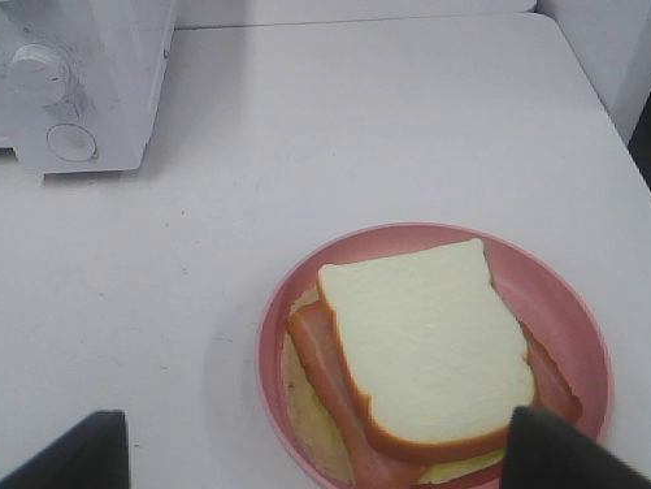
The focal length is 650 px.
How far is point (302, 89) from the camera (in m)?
0.617
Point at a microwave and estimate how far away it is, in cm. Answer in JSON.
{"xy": [53, 81], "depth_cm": 44.0}
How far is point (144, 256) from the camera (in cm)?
48.4
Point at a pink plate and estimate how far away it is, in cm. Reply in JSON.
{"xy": [542, 299], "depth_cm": 42.2}
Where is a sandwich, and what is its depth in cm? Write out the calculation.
Position in the image: (409, 363)
Edges: (343, 264), (476, 482)
Size in pixels = √((476 - 343)² + (482 - 264)²) = 255 px
Actual size ≈ 14.7 cm
Depth = focal length · actual size / size in pixels = 650 · 14.7 / 255 = 37.5 cm
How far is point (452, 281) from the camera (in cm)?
38.9
